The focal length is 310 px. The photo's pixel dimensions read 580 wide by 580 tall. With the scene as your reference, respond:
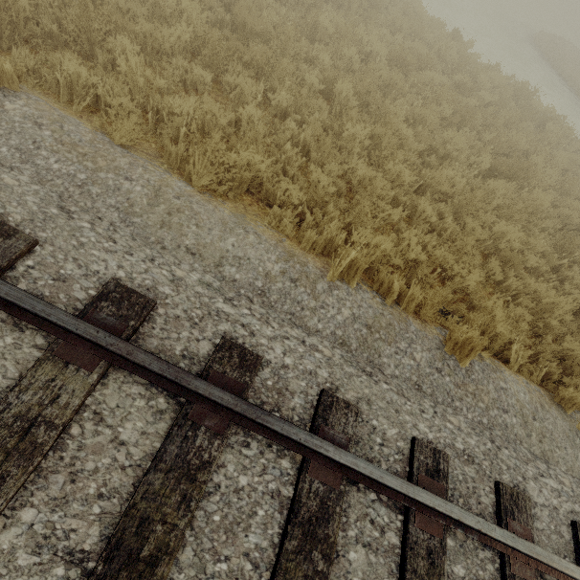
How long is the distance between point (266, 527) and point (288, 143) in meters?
4.75

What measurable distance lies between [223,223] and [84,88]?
273cm

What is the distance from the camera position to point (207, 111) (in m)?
4.42

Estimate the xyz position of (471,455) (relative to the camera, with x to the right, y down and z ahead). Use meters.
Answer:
(1.79, 1.63, 3.04)

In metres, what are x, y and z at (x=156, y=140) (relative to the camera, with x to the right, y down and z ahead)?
(-1.84, -2.07, 4.21)

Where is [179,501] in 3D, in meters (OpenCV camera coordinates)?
(-0.70, 1.34, 1.93)

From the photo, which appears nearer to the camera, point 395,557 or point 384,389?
point 395,557

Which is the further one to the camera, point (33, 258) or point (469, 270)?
point (469, 270)

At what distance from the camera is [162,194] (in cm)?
322

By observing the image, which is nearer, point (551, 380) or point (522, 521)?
point (522, 521)

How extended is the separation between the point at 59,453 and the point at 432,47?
13.7 metres

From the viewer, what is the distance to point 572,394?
13.9 feet

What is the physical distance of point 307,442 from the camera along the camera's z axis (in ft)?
7.33

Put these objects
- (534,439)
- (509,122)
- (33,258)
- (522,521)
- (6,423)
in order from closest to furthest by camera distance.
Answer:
1. (6,423)
2. (33,258)
3. (522,521)
4. (534,439)
5. (509,122)

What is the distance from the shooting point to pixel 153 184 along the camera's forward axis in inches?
127

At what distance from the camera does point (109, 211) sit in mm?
2886

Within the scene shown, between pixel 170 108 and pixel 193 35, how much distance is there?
5.49ft

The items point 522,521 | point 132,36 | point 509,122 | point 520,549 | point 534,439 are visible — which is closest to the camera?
point 520,549

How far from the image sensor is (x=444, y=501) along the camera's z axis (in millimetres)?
2443

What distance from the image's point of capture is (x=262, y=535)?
6.76ft

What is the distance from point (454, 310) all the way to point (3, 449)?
5.54 metres

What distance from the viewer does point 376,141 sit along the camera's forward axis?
18.7 feet

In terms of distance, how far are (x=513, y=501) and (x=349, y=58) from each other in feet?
30.1
